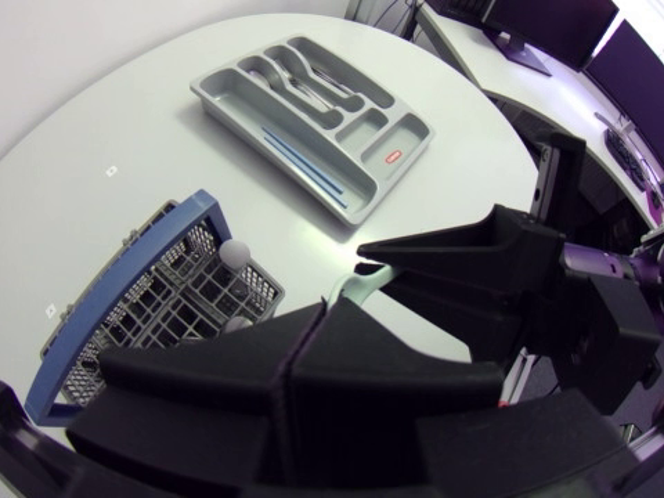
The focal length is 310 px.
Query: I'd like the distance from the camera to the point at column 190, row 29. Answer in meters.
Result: The camera is 0.581 m from the point at column 190, row 29.
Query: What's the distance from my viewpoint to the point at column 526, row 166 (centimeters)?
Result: It's about 63.5 cm away.
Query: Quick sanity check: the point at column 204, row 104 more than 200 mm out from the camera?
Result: Yep.
